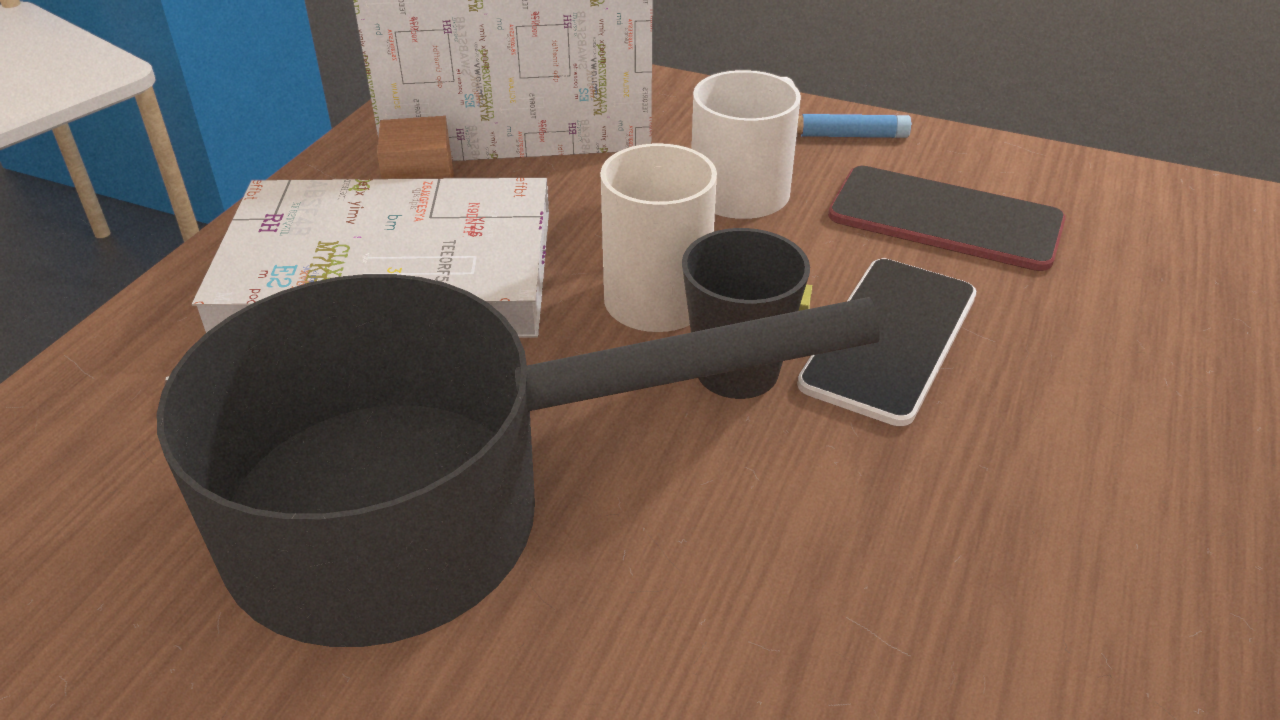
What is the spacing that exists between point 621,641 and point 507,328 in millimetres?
162

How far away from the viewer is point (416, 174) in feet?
2.521

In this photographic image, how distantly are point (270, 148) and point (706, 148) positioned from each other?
5.279 feet

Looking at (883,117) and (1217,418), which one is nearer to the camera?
(1217,418)

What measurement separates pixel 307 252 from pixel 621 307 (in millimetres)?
209

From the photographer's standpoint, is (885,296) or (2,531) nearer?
(2,531)

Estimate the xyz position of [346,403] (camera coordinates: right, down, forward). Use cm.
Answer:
(-16.9, 2.5, 61.3)

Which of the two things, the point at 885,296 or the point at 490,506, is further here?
the point at 885,296

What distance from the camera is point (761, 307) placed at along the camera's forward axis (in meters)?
0.575

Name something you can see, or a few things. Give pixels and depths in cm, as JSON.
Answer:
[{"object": "phone", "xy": [949, 217], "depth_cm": 76.3}, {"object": "mug", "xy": [747, 143], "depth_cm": 73.6}]

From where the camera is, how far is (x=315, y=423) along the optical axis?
610 millimetres

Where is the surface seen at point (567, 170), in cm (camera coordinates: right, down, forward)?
(-5.6, -14.7, 82.7)

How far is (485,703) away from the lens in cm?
48.1

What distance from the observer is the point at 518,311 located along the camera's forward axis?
0.663m

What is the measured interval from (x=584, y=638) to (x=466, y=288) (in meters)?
0.251

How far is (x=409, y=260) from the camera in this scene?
0.688m

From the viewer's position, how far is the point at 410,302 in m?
0.573

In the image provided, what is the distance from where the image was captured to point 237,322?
541mm
